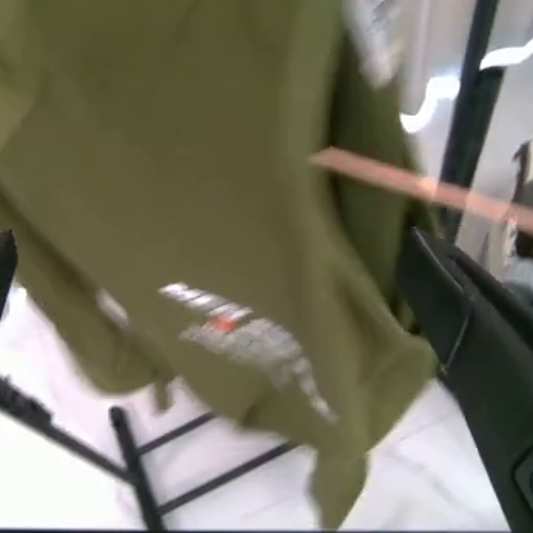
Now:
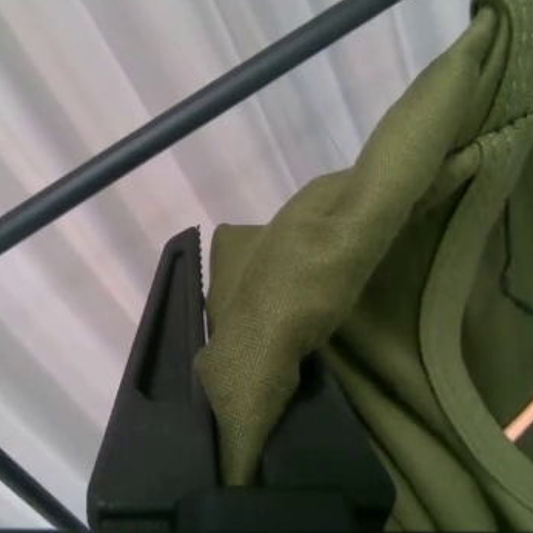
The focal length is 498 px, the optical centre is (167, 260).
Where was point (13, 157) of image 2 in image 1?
out of view
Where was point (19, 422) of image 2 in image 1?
out of view
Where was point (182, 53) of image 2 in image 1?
out of view
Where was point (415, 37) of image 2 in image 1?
out of view
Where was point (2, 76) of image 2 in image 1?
out of view
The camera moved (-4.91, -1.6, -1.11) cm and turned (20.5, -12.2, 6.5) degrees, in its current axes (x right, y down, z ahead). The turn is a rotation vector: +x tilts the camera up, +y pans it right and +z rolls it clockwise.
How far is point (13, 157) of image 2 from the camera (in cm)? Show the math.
In image 1: out of view, so can't triangulate
Depth: about 97.5 cm
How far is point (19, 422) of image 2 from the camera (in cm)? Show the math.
In image 1: out of view, so can't triangulate
Depth: about 123.1 cm
